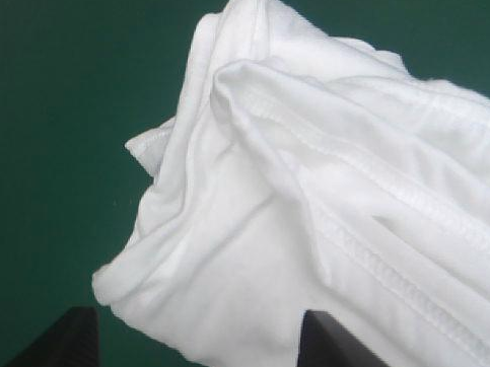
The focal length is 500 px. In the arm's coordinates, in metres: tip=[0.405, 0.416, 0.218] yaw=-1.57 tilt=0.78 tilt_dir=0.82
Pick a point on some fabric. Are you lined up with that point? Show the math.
Fabric: pixel (343, 186)
Spot straight below the gripper: (355, 320)
Gap right in the image ≈ 0.002 m
Gap up in the image ≈ 0.057 m
Image right, in the arm's axes = (cos(yaw), sin(yaw)) = (cos(-1.57), sin(-1.57)) = (0.001, -1.000)
Image up, in the arm's axes = (-sin(yaw), cos(yaw)) = (1.000, 0.001)
Move = gap right * image right + gap up * image up = 0.002 * (0.001, -1.000) + 0.057 * (1.000, 0.001) = (0.057, -0.002) m
New position = tip + move = (0.405, 0.416) + (0.057, -0.002) = (0.462, 0.414) m
Distance to move = sqrt(0.057^2 + (-0.002)^2) = 0.057 m
Lined up (within 0.02 m)? 0.057 >= 0.02, so no
